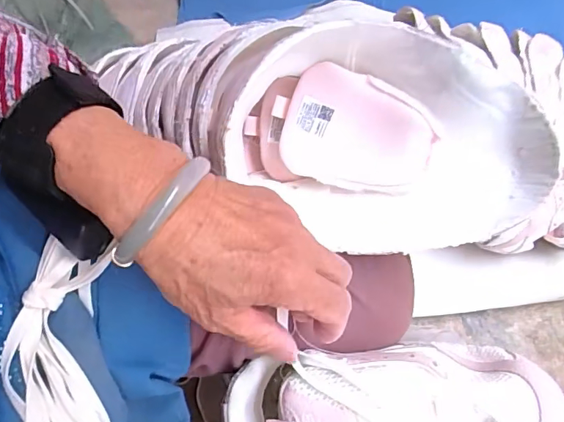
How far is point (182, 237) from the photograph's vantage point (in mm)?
218

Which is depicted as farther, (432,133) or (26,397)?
(432,133)

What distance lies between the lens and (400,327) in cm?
34.6

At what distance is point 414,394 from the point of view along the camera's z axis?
30.5cm

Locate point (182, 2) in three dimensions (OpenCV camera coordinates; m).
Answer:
(-0.176, -0.370, 0.849)

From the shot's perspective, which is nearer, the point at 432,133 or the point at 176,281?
the point at 176,281

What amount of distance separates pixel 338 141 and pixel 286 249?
13.8 cm

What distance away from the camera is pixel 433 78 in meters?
0.310

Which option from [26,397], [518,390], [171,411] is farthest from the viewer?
[171,411]

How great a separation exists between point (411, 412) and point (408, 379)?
20 millimetres

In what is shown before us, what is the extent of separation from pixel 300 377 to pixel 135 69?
29.4cm

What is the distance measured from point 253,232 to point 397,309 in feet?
0.494

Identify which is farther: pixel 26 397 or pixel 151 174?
pixel 26 397

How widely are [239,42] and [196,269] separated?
0.180m

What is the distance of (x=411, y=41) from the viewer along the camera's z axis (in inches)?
11.82

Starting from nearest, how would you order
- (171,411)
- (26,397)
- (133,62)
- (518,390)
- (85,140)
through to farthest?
(85,140) < (26,397) < (518,390) < (171,411) < (133,62)

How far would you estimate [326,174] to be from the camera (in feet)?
1.139

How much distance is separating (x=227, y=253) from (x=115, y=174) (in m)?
0.062

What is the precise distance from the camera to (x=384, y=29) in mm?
298

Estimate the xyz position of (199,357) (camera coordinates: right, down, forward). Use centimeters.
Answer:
(-5.8, 10.4, 33.9)

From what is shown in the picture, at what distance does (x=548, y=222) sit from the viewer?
0.617 metres

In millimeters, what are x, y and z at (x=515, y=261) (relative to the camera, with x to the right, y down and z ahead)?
(333, 73, 689)

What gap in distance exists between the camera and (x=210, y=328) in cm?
24.0
